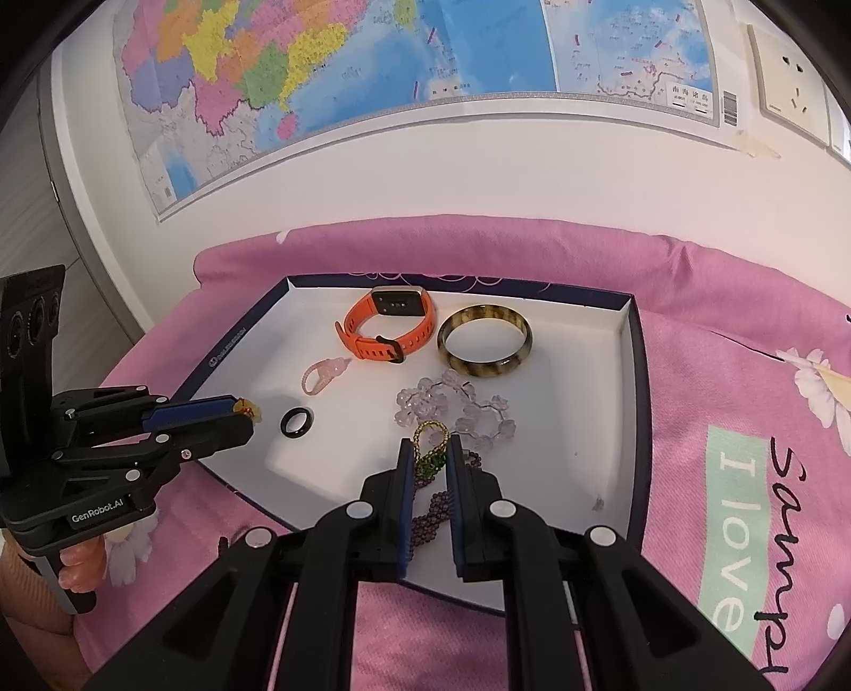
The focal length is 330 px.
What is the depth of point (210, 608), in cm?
4.3
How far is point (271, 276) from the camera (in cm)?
39.7
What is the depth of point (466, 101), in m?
0.200
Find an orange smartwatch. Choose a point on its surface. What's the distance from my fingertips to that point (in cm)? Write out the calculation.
Where the fingertips would meet: at (430, 457), depth ≈ 12.9 cm
Orange smartwatch: at (391, 301), depth ≈ 24.2 cm
Forward = object depth − fingertip depth = 24.2 − 12.9 = 11.3 cm
Right of the fingertips ≈ -2.8 cm
Down from the fingertips ≈ -8.7 cm
Straight-line distance = √(forward² + right² + down²) = √(11.3² + (-2.8)² + (-8.7)²) = 14.5 cm
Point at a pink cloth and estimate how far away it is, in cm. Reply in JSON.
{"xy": [698, 298], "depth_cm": 19.9}
